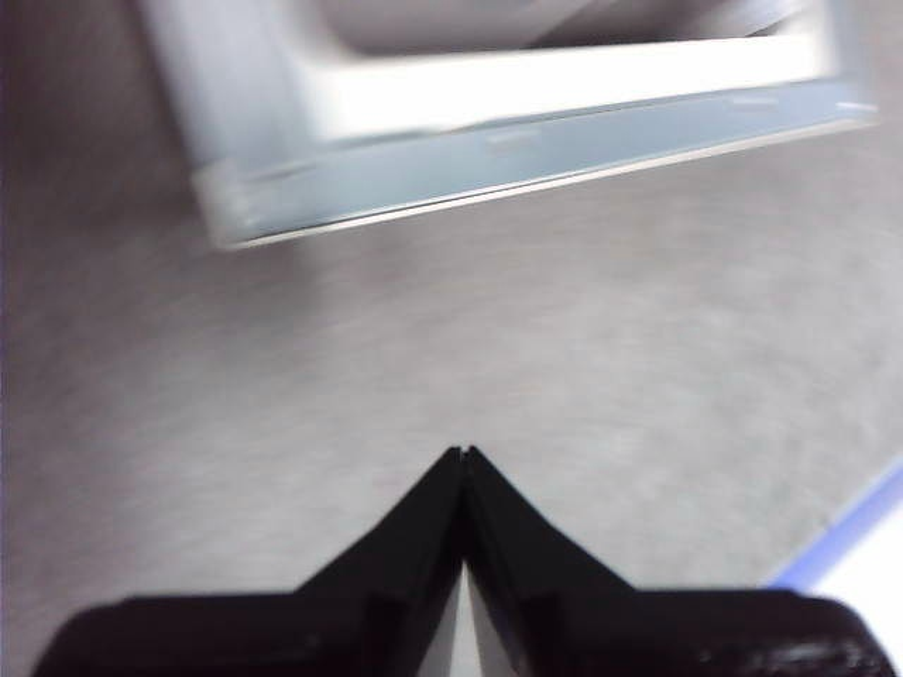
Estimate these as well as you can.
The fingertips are 9.4 cm off the table.
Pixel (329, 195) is 4.6 cm above the table.
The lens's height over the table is 19.6 cm.
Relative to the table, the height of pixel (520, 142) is 4.2 cm.
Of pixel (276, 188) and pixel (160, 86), pixel (160, 86) is lower.
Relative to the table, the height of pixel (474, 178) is 4.4 cm.
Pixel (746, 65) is 3.7 cm above the table.
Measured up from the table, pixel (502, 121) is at 4.0 cm.
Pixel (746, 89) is 3.9 cm above the table.
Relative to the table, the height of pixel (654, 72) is 3.7 cm.
